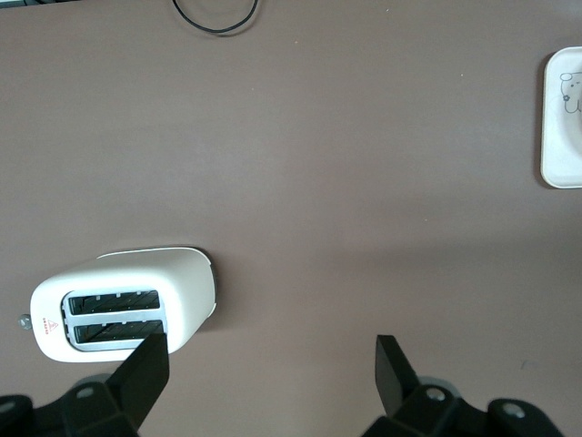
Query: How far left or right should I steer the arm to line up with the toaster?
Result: left: 23.8 cm
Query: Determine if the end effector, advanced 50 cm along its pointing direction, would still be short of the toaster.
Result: no
